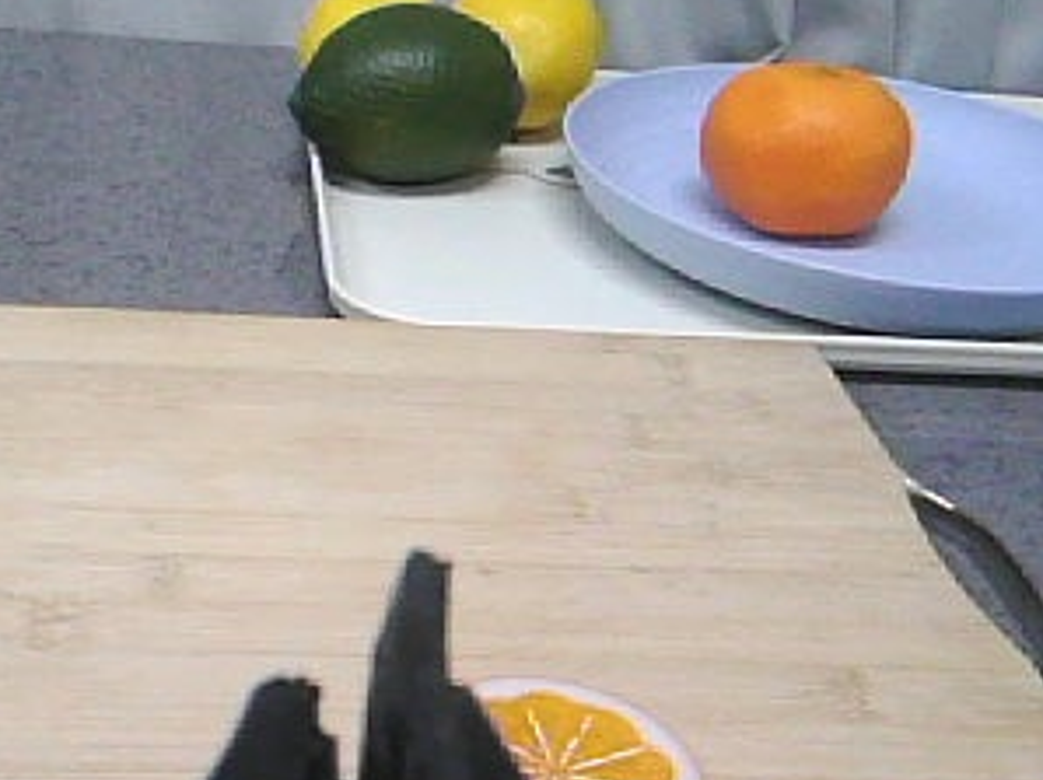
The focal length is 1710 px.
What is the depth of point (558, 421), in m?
0.48
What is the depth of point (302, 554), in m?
0.41
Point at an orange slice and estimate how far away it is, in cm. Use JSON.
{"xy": [607, 771], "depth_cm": 34.5}
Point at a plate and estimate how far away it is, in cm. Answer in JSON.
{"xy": [1027, 229], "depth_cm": 67.5}
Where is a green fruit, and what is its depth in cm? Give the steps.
Location: (404, 99)
Edges: (292, 94), (519, 94)
Span in the image = 519 - 292 = 227 px
Physical span ≈ 8.5 cm
Depth = focal length × physical span / span in the image = 1710 × 8.5 / 227 = 64.0 cm
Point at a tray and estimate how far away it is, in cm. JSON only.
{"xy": [505, 250], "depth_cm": 61.9}
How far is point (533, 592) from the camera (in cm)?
40.4
